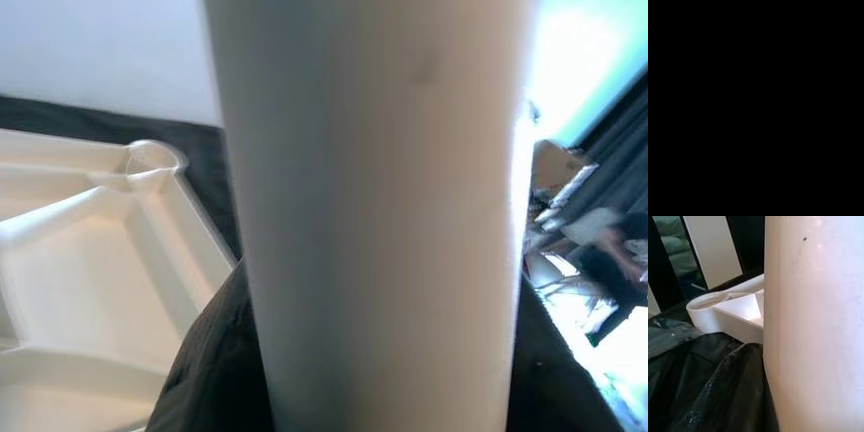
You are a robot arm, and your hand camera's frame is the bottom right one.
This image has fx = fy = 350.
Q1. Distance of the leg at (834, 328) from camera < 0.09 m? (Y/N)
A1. Y

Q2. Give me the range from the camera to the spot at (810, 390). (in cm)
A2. 7.1

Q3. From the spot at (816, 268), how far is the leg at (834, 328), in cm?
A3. 1.3

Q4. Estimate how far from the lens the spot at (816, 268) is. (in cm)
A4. 7.2

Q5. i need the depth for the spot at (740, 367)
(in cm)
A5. 7.6

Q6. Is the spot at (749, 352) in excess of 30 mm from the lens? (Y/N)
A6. Y

